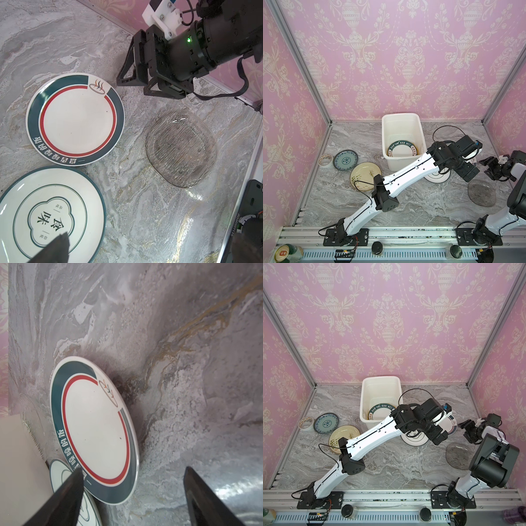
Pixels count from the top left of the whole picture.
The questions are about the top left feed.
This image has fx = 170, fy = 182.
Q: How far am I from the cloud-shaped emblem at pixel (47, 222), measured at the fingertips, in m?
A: 0.275m
